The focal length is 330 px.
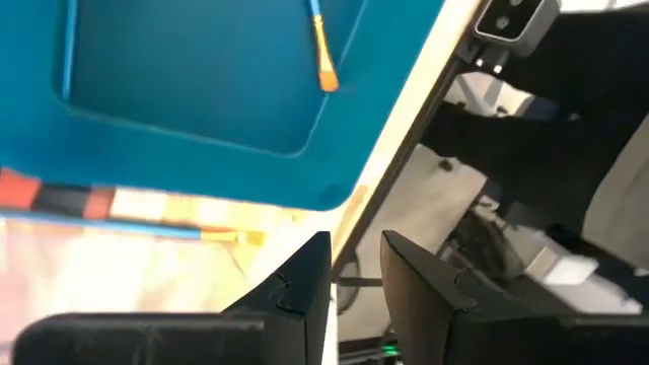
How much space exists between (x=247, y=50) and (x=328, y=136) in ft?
0.268

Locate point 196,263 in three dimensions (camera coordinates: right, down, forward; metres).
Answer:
(-0.113, 0.067, 0.283)

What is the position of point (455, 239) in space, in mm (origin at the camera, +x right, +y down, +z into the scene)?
(790, 331, 2014)

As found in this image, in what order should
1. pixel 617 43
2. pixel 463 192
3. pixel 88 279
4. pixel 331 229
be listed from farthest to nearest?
pixel 463 192, pixel 617 43, pixel 331 229, pixel 88 279

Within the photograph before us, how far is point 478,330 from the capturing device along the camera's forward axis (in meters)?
0.052

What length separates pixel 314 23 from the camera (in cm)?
22.2

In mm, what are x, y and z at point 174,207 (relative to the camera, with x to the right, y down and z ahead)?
(-115, 16, 248)

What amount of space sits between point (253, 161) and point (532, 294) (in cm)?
196.6

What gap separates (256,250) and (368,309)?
195.8 centimetres

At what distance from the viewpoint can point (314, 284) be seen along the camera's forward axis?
6.9 cm

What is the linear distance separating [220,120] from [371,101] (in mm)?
105

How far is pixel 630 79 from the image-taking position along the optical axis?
1.520ft

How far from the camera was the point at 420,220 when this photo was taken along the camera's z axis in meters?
1.759

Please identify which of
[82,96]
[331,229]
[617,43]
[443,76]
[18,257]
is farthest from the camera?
[617,43]

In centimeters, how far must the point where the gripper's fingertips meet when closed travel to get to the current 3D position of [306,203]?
11.0

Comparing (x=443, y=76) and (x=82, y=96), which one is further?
(x=443, y=76)

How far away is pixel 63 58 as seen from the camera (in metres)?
0.174

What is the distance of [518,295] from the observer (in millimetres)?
1729

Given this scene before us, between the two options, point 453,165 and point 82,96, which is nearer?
point 82,96

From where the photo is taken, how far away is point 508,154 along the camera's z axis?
2.006 ft

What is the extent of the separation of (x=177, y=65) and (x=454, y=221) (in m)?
1.943

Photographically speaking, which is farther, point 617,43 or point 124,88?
point 617,43

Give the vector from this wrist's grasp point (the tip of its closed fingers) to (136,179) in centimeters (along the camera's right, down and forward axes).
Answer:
(-10.5, -2.2, 5.2)

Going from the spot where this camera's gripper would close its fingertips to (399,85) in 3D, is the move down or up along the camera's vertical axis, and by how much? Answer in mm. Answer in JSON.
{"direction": "up", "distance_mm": 79}

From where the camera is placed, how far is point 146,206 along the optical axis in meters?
0.237

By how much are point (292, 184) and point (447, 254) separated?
205.0cm

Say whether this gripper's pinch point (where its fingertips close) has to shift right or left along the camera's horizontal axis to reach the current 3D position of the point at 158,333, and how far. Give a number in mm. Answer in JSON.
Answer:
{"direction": "left", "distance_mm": 28}
